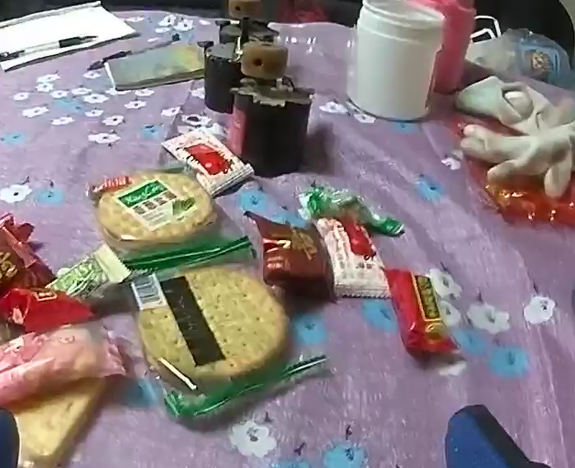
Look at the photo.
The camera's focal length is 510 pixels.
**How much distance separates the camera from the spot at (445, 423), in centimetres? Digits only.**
23.2

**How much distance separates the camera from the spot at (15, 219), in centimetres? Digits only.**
29.9

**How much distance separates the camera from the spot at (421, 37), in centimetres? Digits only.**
43.1

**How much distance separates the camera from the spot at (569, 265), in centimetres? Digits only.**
34.2

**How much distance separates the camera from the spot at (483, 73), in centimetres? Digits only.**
59.0

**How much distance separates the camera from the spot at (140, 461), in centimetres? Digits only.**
19.4

